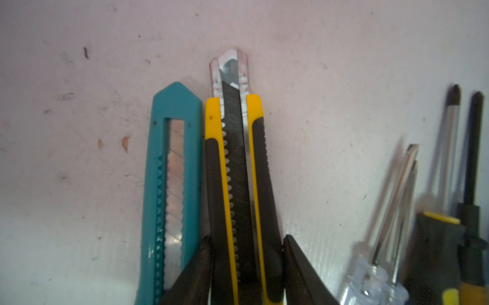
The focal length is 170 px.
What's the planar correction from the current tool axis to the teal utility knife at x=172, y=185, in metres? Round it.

Left 0.04 m and up 0.03 m.

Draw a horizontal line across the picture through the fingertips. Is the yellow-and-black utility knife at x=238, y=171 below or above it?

Above.

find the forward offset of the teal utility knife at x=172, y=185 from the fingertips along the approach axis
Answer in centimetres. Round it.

1 cm.

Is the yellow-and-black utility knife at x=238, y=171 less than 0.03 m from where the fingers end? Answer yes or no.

No.

